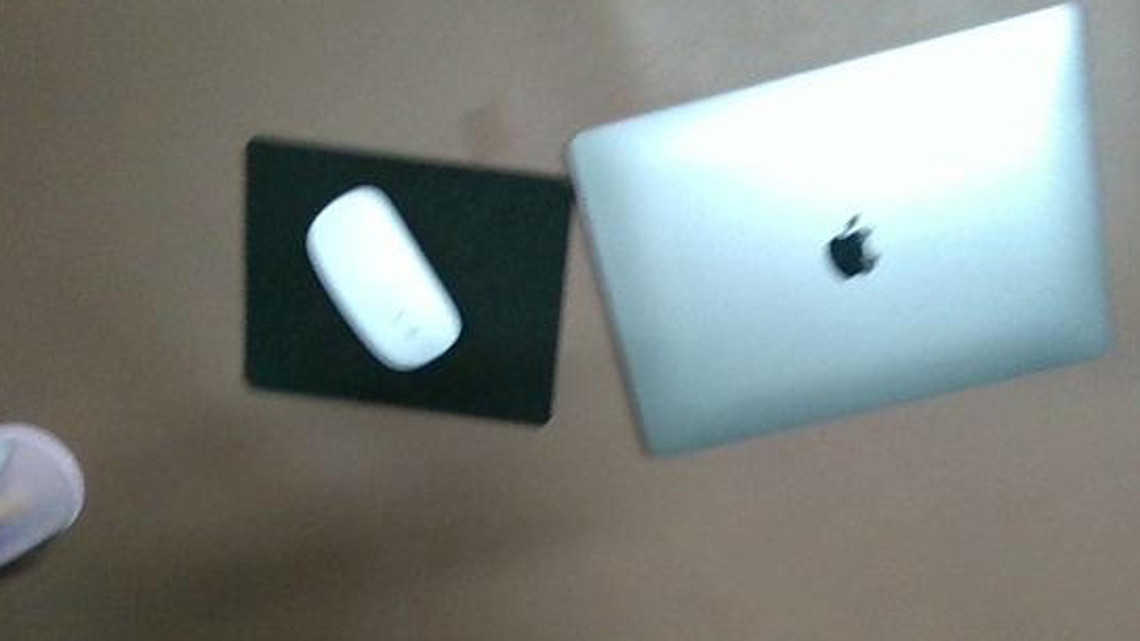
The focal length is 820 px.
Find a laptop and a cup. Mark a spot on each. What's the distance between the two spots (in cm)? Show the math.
Laptop: pixel (852, 236), depth ≈ 50.2 cm
Cup: pixel (17, 478), depth ≈ 53.4 cm
Gap across the image ≈ 56.3 cm
Depth gap = 53.4 - 50.2 = 3.2 cm
Straight-line distance = √(gap across the image² + depth gap²) = √(56.3² + 3.2²) = 56.4 cm
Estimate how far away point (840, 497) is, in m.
0.555
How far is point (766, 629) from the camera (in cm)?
58.5
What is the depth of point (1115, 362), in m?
0.524
